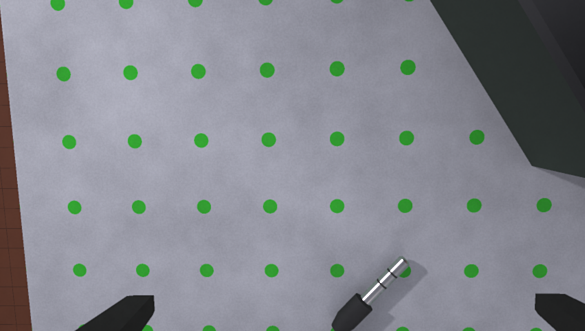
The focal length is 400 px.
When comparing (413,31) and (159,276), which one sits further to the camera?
(159,276)

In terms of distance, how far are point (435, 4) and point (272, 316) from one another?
0.174 meters

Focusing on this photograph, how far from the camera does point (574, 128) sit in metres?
0.145

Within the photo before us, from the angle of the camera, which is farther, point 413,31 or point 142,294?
point 142,294

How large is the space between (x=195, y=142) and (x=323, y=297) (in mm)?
103

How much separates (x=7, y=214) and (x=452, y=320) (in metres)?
1.092

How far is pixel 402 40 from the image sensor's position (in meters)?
0.192

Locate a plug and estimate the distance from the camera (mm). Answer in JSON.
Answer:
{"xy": [365, 300], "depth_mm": 199}

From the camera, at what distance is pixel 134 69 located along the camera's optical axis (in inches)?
7.82

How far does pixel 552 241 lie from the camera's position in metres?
0.201

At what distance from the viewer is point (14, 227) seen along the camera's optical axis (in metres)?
0.980

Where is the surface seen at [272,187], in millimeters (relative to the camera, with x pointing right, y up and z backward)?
(-10, -11, -203)

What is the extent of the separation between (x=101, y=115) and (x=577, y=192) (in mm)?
239

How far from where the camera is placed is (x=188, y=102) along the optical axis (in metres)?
0.200

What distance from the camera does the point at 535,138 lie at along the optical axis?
0.176m

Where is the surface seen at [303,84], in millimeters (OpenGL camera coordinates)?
(6, 40, -196)

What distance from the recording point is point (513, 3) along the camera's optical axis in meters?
0.133
